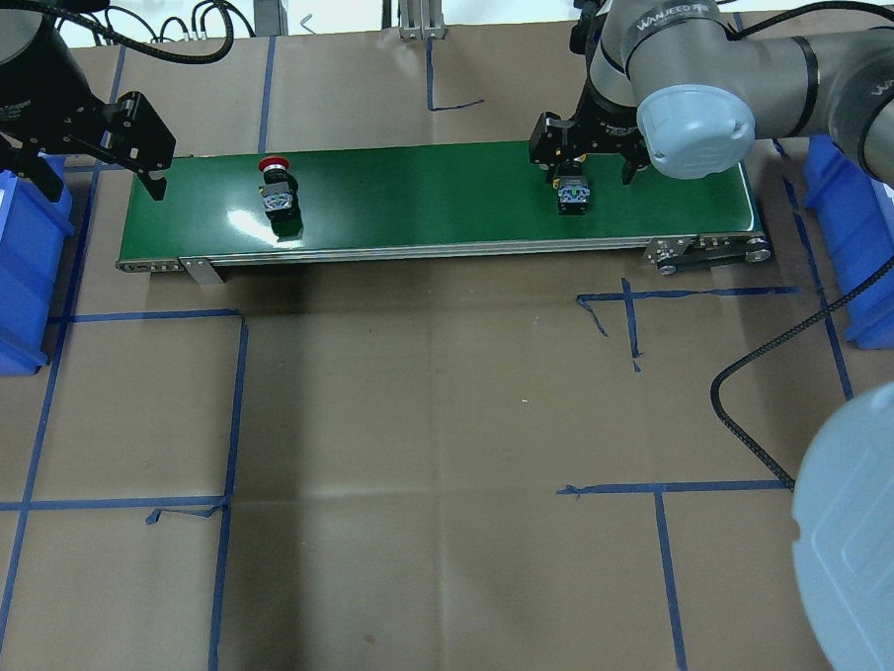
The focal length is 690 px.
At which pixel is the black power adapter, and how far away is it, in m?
(271, 18), 1.209 m
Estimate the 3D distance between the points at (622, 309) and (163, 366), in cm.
58.3
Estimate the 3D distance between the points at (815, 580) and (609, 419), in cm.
55.3
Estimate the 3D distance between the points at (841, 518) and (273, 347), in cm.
70.6
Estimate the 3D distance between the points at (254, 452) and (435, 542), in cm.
23.7
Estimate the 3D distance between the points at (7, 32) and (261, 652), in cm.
61.8
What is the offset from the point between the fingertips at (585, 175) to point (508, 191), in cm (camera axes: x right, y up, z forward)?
-8.5, -1.0, 4.9
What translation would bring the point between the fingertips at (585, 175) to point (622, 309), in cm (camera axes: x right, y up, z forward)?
5.8, -15.9, 4.6
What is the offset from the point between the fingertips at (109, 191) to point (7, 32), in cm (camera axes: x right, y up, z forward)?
1.9, 6.4, -17.8
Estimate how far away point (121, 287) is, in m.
0.92
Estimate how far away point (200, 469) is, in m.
0.81
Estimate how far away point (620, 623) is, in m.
0.72
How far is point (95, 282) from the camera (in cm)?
92.7
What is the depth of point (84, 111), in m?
0.49
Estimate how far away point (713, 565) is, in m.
0.74
